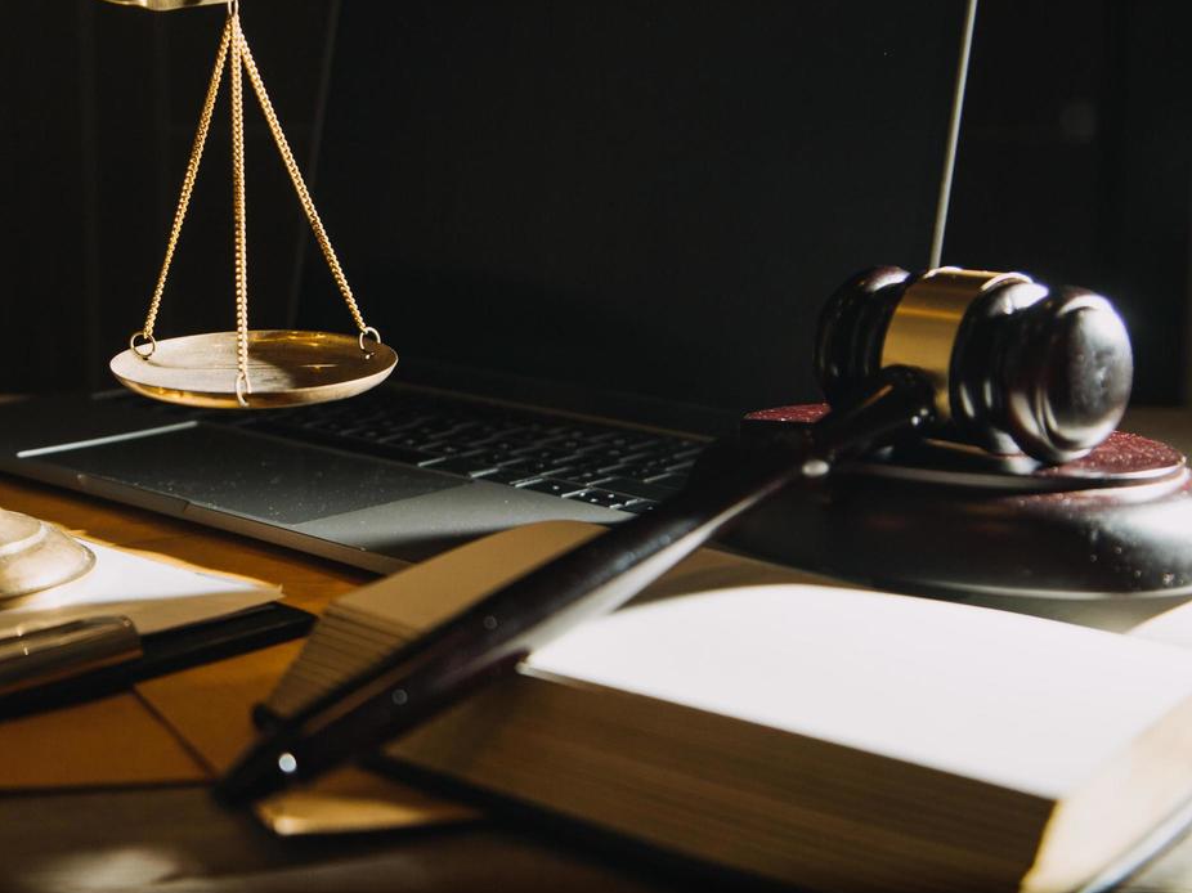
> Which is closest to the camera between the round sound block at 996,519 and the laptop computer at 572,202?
The round sound block.
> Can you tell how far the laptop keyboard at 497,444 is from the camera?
90.1cm.
